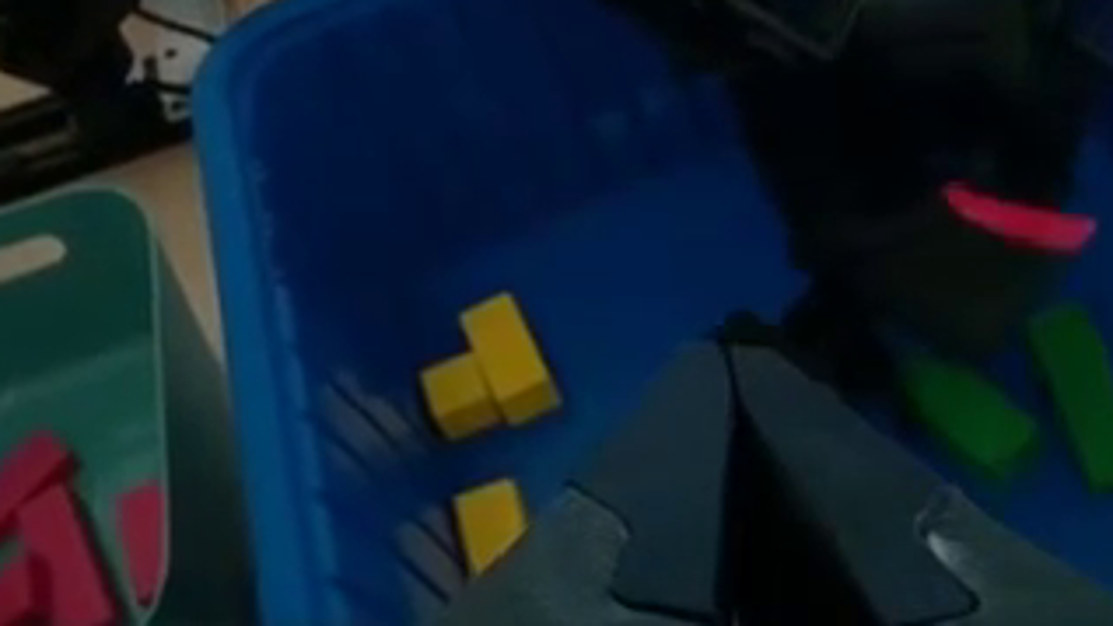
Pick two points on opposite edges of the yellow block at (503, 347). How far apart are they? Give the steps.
Physical size: about 6.6 cm
Opposite edges: (483, 302), (535, 416)
Size in pixels = sqrt((535 - 483)^2 + (416 - 302)^2) = 125 px
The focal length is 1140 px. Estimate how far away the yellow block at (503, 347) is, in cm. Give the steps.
Depth = focal length * physical size / size in pixels = 1140 * 6.6 / 125 = 60.2 cm
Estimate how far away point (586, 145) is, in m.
0.631
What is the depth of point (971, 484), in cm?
53.5
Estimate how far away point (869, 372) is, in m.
0.490
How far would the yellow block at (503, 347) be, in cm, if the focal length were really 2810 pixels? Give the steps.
Depth = focal length * physical size / size in pixels = 2810 * 6.6 / 125 = 148.4 cm
